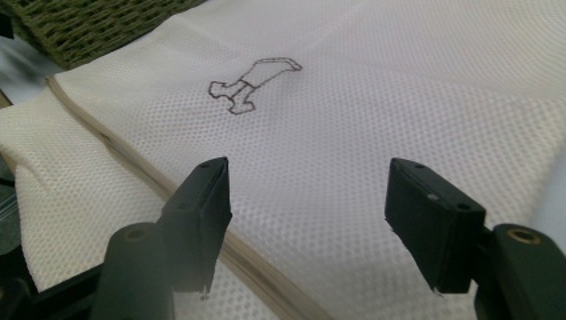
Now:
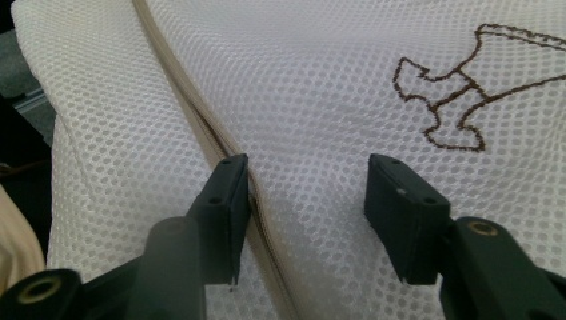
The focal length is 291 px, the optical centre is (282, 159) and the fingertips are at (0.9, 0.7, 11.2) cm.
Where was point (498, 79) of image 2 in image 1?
[258, 79]
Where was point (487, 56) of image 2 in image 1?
[254, 71]
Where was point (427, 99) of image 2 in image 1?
[227, 95]
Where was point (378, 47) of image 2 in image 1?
[200, 80]
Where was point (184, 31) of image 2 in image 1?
[92, 100]
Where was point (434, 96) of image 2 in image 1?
[230, 93]
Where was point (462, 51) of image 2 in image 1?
[242, 72]
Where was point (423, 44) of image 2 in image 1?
[223, 74]
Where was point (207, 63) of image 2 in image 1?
[108, 110]
